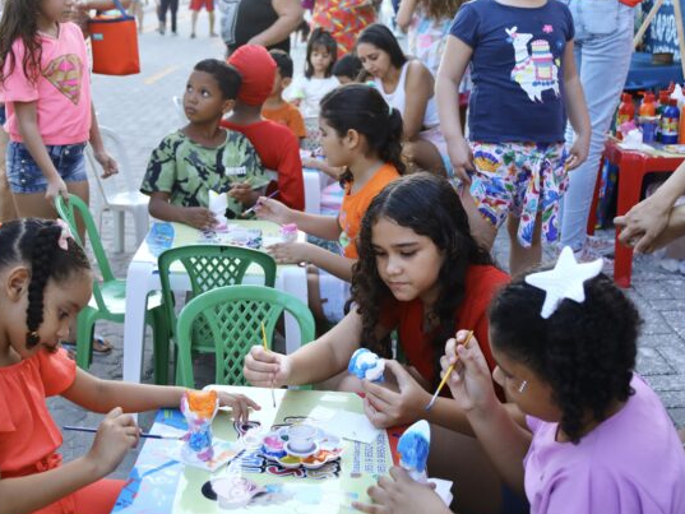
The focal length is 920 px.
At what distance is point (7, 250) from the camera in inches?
84.5

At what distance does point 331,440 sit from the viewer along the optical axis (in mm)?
2286

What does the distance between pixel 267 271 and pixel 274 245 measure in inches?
5.8

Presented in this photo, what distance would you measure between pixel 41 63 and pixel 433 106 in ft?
8.79

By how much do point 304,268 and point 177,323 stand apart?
2.78 ft

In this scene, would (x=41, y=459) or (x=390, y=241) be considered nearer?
(x=41, y=459)

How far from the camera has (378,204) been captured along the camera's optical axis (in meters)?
2.75

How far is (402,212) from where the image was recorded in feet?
8.80

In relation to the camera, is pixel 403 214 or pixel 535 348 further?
pixel 403 214

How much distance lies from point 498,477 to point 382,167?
1669 mm

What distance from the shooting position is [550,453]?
78.4 inches

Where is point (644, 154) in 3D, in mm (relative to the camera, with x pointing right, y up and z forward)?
(1767, 597, 5390)

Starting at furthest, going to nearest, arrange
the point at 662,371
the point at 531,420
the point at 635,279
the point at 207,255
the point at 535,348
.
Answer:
the point at 635,279 > the point at 662,371 > the point at 207,255 > the point at 531,420 > the point at 535,348

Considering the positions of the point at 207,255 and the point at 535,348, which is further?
the point at 207,255

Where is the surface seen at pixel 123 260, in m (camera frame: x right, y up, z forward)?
(-1.38, -0.02, 5.76)

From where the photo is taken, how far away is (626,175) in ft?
17.9

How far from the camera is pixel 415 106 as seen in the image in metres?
5.86

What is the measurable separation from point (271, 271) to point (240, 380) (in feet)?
1.55

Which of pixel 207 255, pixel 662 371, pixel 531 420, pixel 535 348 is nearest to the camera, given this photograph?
pixel 535 348

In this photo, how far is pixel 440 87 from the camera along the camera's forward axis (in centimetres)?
446

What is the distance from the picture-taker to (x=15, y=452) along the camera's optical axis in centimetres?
215

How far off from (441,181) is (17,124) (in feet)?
7.49

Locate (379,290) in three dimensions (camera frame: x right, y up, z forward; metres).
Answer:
(0.11, -0.10, 2.81)
